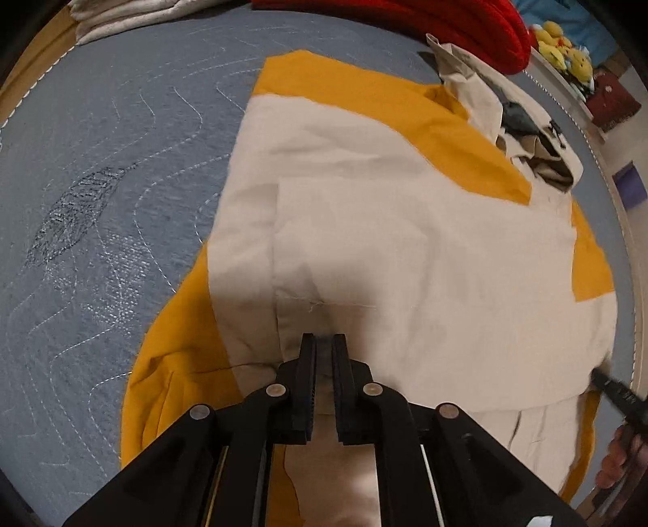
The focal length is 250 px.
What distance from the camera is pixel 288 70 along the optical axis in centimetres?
15.3

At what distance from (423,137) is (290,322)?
157 mm

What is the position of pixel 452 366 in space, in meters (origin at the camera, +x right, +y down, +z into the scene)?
(0.077, 0.054, 0.127)

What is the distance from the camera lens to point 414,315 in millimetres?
128

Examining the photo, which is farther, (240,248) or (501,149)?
(501,149)

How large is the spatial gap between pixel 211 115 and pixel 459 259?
222mm

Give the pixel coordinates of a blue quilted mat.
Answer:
(101, 170)

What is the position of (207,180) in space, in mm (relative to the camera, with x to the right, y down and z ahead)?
(-80, -66, 152)

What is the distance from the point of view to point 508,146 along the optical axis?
20.1 cm

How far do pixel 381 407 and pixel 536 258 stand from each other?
0.191 metres

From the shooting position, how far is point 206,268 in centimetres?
11.8

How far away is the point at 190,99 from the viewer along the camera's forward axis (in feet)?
0.552

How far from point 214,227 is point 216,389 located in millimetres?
85

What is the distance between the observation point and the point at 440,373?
125mm

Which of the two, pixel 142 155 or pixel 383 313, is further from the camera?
pixel 142 155

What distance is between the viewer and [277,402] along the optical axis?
7.1 cm

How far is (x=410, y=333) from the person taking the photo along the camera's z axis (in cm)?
12.6

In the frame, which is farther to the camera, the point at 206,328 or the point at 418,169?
the point at 418,169
